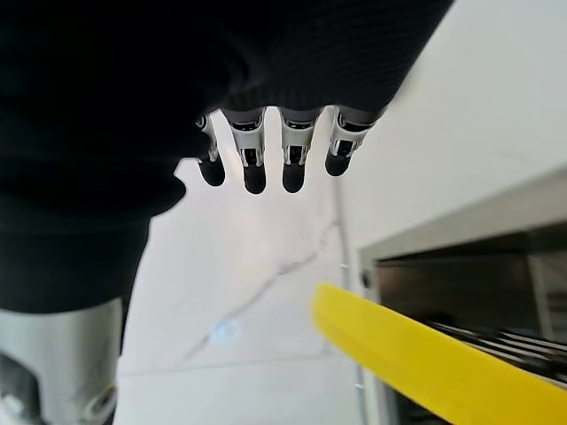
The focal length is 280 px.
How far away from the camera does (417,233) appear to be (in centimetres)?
27.6

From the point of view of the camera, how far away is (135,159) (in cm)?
5.9

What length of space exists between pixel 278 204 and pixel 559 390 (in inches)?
17.85

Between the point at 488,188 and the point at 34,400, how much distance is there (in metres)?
0.246

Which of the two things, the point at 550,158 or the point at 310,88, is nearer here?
the point at 310,88

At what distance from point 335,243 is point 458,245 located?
288 millimetres

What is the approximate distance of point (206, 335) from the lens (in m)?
0.490

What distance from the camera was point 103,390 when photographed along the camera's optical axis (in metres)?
0.092

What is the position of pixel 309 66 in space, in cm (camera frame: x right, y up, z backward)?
(1.0, 4.1, -7.1)

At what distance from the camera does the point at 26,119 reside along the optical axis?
0.050 metres

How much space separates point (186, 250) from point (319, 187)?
10.87 inches

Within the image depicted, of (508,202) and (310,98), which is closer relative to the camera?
(310,98)

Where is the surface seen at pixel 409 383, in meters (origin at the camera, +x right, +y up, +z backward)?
(0.059, -0.066, -0.118)

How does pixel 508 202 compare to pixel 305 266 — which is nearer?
pixel 508 202

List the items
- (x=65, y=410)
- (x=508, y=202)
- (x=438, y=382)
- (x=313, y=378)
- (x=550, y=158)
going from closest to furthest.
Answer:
(x=65, y=410)
(x=438, y=382)
(x=550, y=158)
(x=508, y=202)
(x=313, y=378)

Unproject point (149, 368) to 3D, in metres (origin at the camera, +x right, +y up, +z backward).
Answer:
(-0.210, -0.245, -0.482)

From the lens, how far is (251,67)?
2.67 inches

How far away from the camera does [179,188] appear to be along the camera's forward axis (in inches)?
2.99

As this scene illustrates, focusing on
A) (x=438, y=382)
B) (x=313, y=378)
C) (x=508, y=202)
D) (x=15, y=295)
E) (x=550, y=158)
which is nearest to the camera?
(x=15, y=295)

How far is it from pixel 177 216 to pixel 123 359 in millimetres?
266

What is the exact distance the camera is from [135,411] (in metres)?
0.470

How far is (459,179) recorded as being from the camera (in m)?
0.203

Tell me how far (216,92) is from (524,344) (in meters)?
0.244
